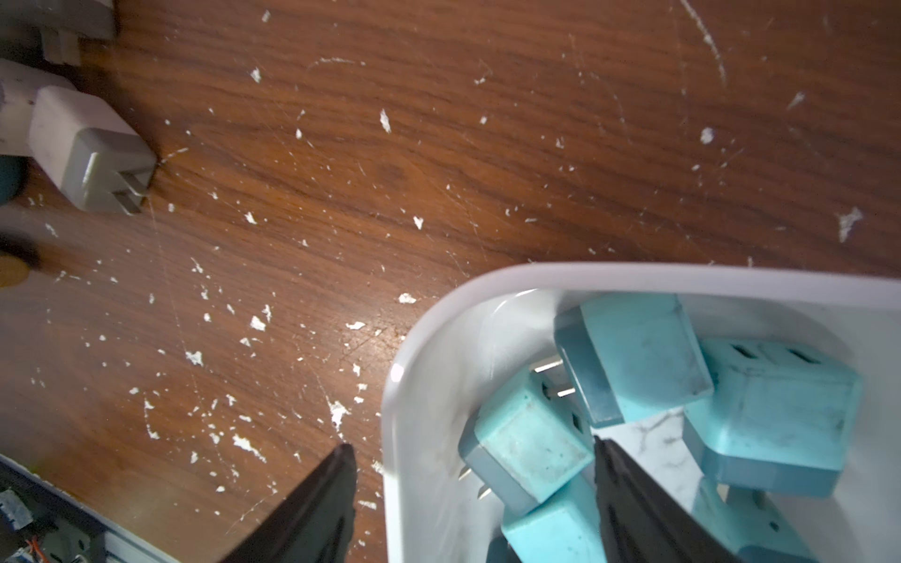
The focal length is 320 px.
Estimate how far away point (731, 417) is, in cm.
11.0
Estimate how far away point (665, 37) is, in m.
0.114
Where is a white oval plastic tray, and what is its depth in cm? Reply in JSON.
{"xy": [492, 338], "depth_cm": 15.1}
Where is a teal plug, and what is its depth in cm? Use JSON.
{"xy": [765, 435], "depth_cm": 10.8}
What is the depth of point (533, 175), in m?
0.135
